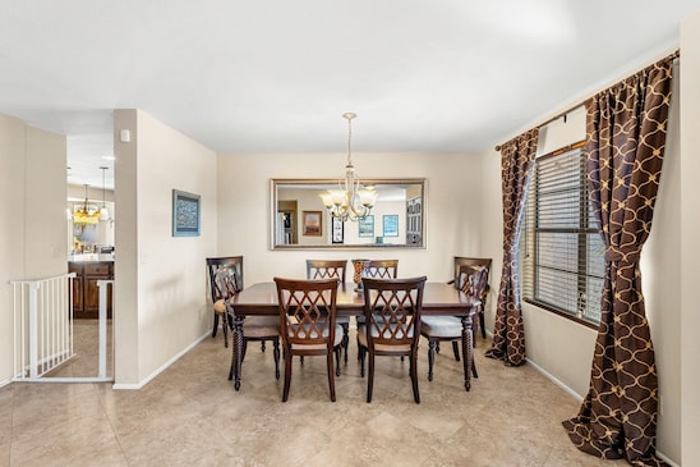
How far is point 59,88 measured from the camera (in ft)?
8.03

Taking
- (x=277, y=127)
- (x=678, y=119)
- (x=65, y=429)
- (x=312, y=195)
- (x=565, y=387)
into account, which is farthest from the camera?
(x=312, y=195)

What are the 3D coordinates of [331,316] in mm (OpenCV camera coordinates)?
(-142, 635, 2648)

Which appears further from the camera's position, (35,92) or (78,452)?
(35,92)

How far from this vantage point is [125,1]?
151 centimetres

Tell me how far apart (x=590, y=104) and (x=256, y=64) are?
2.27m

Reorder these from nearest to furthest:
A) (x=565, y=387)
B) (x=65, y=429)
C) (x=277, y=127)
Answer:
(x=65, y=429)
(x=565, y=387)
(x=277, y=127)

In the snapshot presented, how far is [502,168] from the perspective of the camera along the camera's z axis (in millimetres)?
3732

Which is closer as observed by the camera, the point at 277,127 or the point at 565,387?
the point at 565,387

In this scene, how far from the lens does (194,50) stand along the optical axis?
194 centimetres

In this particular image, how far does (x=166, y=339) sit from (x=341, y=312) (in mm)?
1867

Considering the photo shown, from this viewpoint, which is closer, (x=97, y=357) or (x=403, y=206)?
(x=97, y=357)

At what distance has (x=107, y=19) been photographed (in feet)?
5.39

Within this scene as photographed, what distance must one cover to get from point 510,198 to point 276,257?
9.63 feet

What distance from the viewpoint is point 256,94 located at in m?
2.58

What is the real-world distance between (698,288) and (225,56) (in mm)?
2744

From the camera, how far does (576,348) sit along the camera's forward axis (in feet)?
8.99

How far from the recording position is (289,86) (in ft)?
8.01

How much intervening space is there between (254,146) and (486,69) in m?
2.83

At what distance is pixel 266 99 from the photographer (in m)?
2.67

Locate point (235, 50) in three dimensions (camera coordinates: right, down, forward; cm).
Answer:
(-65, -105, 195)

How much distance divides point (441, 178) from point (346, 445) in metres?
3.43

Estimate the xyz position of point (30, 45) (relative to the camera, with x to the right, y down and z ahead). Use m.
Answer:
(-1.77, -1.04, 1.87)
